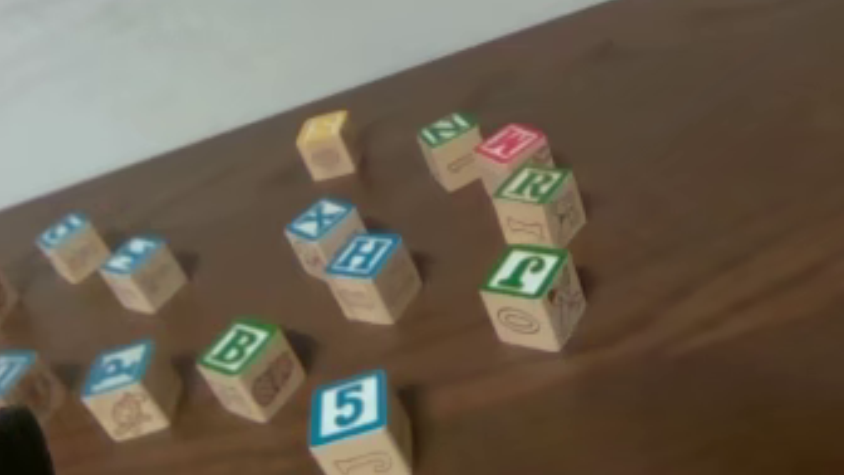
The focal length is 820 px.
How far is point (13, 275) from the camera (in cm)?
55.6
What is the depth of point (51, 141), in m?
0.64
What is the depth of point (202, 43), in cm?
60.5
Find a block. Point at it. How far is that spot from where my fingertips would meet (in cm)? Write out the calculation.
Where the fingertips would meet: pixel (442, 469), depth ≈ 9.5 cm
Block: pixel (360, 436), depth ≈ 29.1 cm
Forward = object depth − fingertip depth = 29.1 − 9.5 = 19.6 cm
Right of the fingertips ≈ -3.0 cm
Down from the fingertips ≈ 6.0 cm
Distance = √(forward² + right² + down²) = √(19.6² + (-3.0)² + 6.0²) = 20.7 cm
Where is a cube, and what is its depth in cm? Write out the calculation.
Location: (533, 295)
Opposite edges: (483, 299), (584, 299)
Span in pixels = 584 − 483 = 101 px
True span ≈ 4.2 cm
Depth = focal length × true span / span in pixels = 820 × 4.2 / 101 = 34.1 cm
